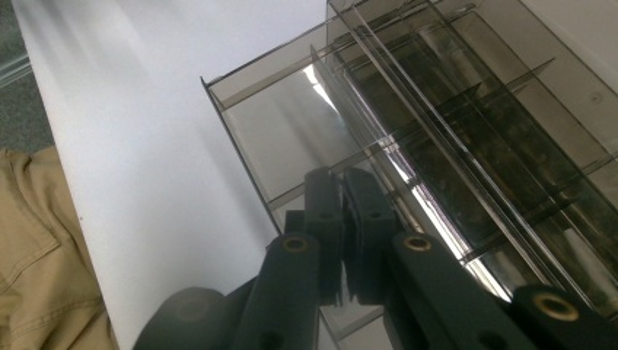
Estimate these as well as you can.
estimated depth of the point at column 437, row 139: 14.6 cm
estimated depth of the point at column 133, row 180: 25.9 cm
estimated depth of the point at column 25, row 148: 100.1 cm
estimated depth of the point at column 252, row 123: 26.7 cm
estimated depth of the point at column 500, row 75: 23.9 cm
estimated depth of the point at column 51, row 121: 28.0 cm
